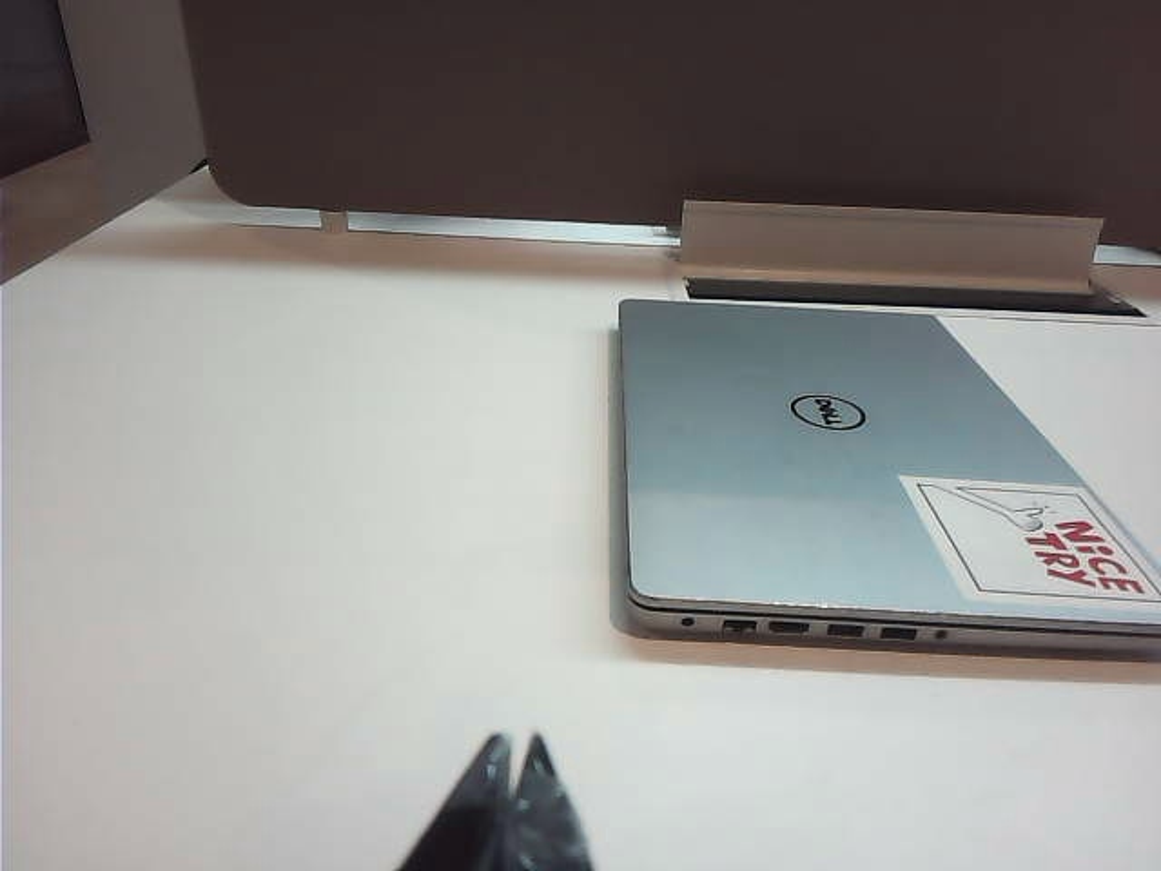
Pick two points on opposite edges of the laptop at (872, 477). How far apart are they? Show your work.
True size ≈ 22.4 cm
Endpoints: (627, 467), (1087, 487)
Size in pixels = √((1087 − 627)² + (487 − 467)²) = 460 px
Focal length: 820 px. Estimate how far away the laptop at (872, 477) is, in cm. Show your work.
Depth = focal length × true size ÷ size in pixels = 820 × 22.4 ÷ 460 = 39.9 cm
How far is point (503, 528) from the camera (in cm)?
38.2
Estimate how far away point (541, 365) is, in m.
0.539
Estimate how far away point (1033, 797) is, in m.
0.270
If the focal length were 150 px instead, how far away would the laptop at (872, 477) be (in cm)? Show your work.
Depth = focal length × true size ÷ size in pixels = 150 × 22.4 ÷ 460 = 7.3 cm
